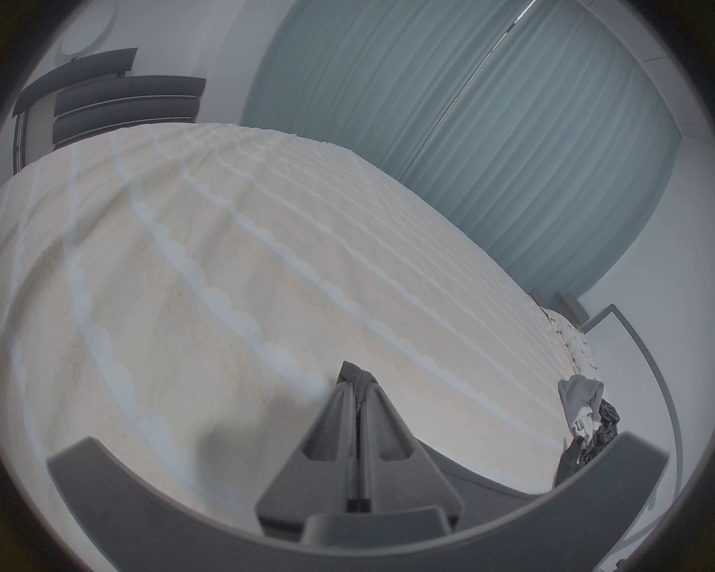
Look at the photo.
Pick the nearer of the surface at (366, 135) and the surface at (406, 330).
Answer: the surface at (406, 330)
Tell me how far into the scene the surface at (478, 343) sits, measured from the camera.
Answer: approx. 24.0 centimetres
Does the surface at (449, 178) appear closer to the camera than the surface at (461, 372) in this picture? Return a boolean.
Answer: false
Which is the closer of the two, the surface at (449, 407) or the surface at (315, 133)?
Answer: the surface at (449, 407)
What's the distance between the surface at (315, 133) and the surface at (406, 330)?
Answer: approx. 162.7 centimetres
